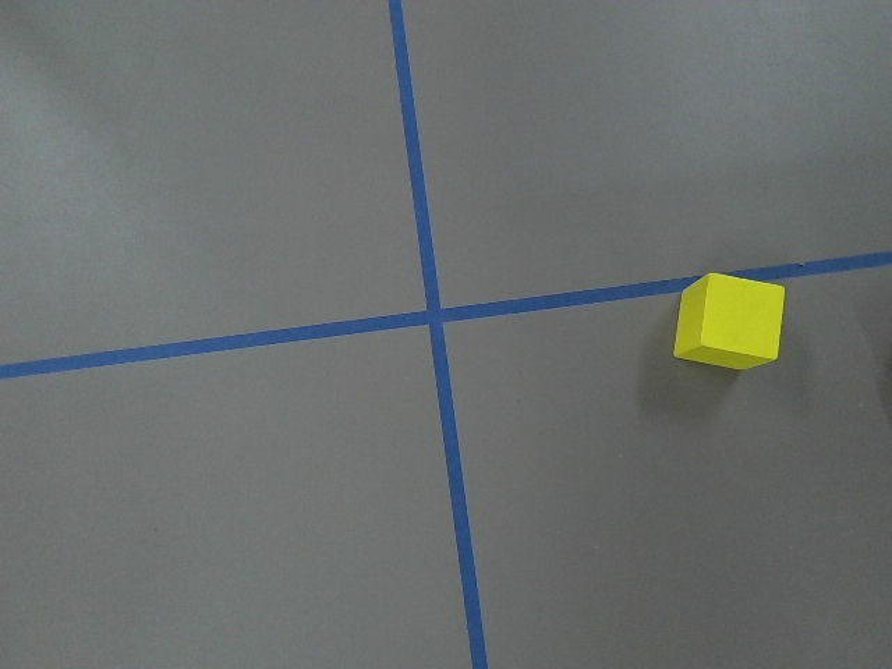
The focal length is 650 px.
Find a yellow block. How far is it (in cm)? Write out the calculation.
Pixel: (729, 314)
Endpoints: (679, 314), (779, 329)
Size in the image = √((779 - 679)² + (329 - 314)²) = 101 px
Actual size ≈ 6.5 cm
Distance = focal length · actual size / size in the image = 650 · 6.5 / 101 = 41.8 cm
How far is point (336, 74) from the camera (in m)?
0.495
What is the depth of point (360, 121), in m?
0.489
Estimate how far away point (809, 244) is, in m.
0.470
